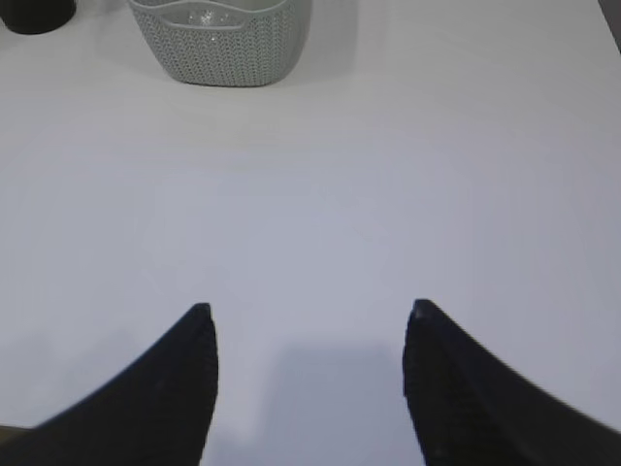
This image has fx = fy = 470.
Depth-wise, along the approach, the basket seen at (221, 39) lies in front of the fingers by 343 mm.
The arm's lateral step to align the jaws with the basket is 68 mm left.
For the arm to point straight at the basket, its up/down shift in the gripper's own frame is 39 mm up.
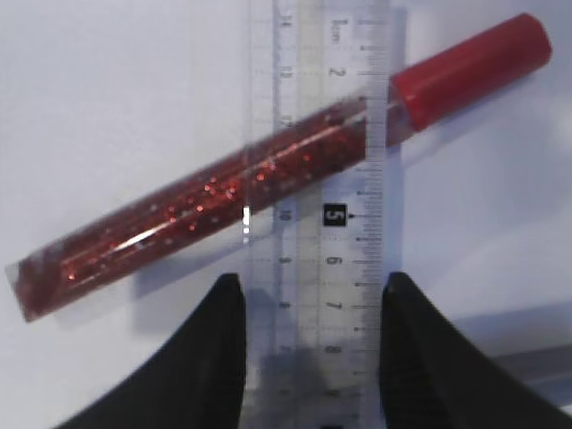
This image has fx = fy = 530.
Depth-wise, along the approach, the red glitter glue tube seen at (186, 210) lies in front of the fingers by 7 mm.
The arm's lateral step to align the jaws with the red glitter glue tube seen at (186, 210) is 28 mm left.
For the arm to point straight at the red glitter glue tube seen at (186, 210), its up/down shift in the gripper's own frame is 17 mm up.
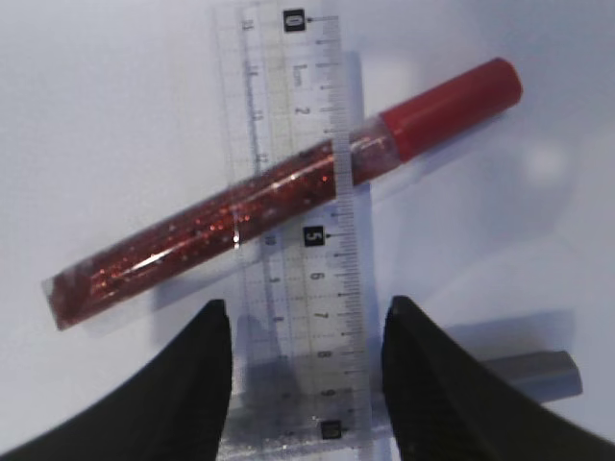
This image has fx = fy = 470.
Depth-wise, along the approach, the red glitter glue tube seen at (250, 206) lies in front of the fingers by 11 mm.
The arm's lateral step to align the jaws with the red glitter glue tube seen at (250, 206) is 14 mm left.
For the arm to point straight at the red glitter glue tube seen at (250, 206), its up/down shift in the gripper's own frame is 24 mm up.
